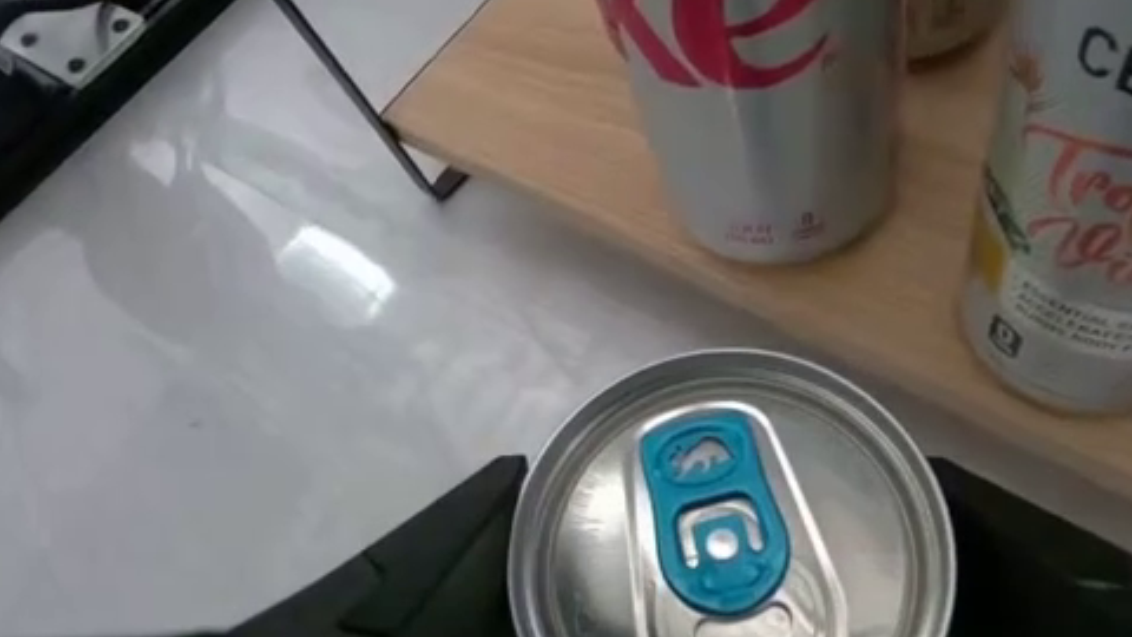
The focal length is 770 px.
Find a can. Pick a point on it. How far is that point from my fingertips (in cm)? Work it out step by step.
Where the fingertips would meet: pixel (729, 499), depth ~ 10.9 cm
Can: pixel (753, 29), depth ~ 13.7 cm
Forward = object depth - fingertip depth = 13.7 - 10.9 = 2.8 cm
Right of the fingertips ~ 0.7 cm
Down from the fingertips ~ -8.0 cm
Straight-line distance = sqrt(forward**2 + right**2 + down**2) = sqrt(2.8**2 + 0.7**2 + (-8.0)**2) = 8.5 cm
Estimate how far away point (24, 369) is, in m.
0.340
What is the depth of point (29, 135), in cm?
38.4
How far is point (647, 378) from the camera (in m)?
0.101
